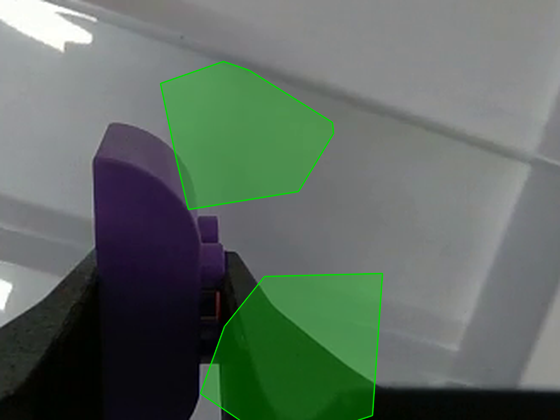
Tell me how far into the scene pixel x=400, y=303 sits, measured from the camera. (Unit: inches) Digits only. 10.2
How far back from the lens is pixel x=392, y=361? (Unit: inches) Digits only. 10.4
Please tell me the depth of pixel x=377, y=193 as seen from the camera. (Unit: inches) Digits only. 9.7
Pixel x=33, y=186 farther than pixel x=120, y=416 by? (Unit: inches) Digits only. 3.6
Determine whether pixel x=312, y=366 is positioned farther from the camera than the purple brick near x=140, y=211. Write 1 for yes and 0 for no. 0
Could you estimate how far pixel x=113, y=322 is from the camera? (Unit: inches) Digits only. 4.7
